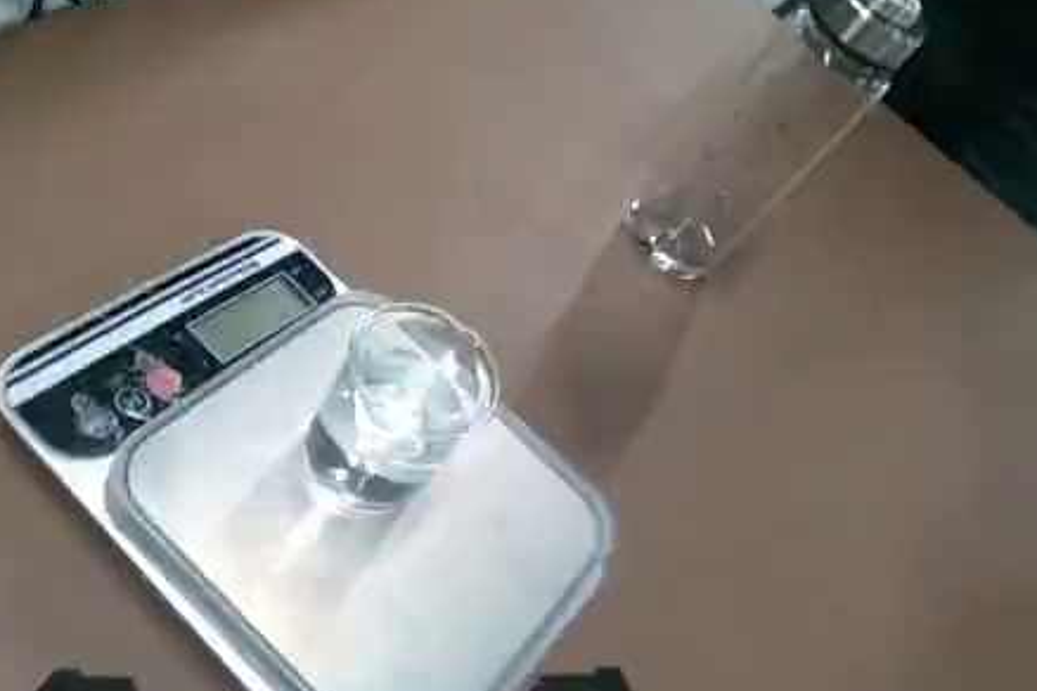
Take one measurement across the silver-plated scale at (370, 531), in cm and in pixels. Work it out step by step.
True size ≈ 20.5 cm
Edge pixels: (120, 296), (516, 690)
Size in the image = √((516 - 120)² + (690 - 296)²) = 559 px
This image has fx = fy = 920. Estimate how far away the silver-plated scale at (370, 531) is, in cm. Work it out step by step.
Distance = focal length · true size / size in the image = 920 · 20.5 / 559 = 33.7 cm
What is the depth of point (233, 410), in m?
0.328
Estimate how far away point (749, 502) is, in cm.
44.5
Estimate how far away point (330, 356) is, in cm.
35.6
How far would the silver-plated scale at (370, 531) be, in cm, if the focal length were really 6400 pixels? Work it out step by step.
Distance = focal length · true size / size in the image = 6400 · 20.5 / 559 = 234.7 cm
